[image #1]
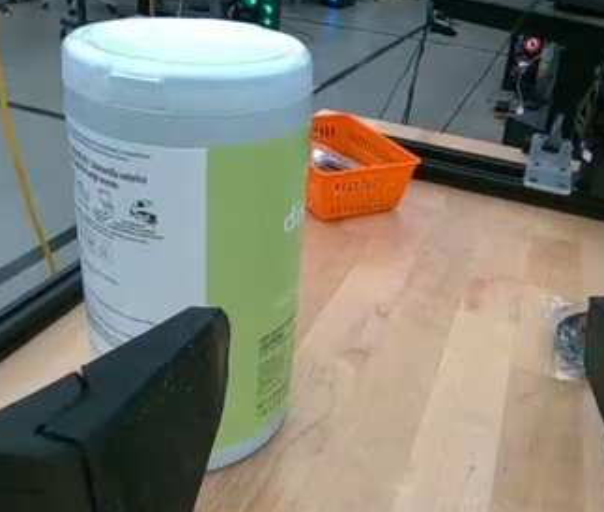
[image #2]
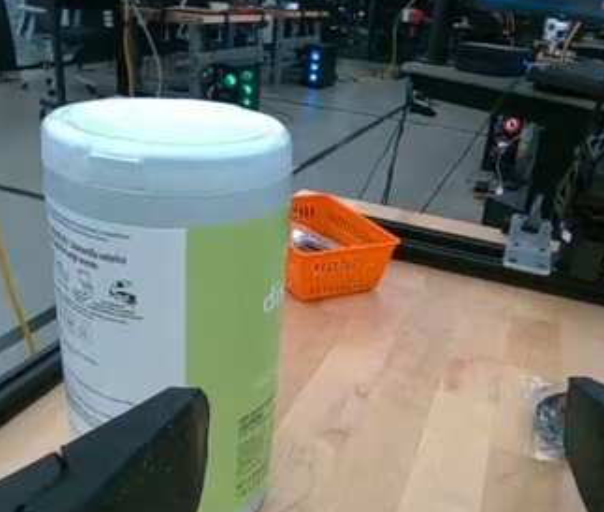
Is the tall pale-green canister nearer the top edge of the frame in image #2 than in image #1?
no

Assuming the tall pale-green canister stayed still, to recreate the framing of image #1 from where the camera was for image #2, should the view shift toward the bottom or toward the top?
toward the bottom

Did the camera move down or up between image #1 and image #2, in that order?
up

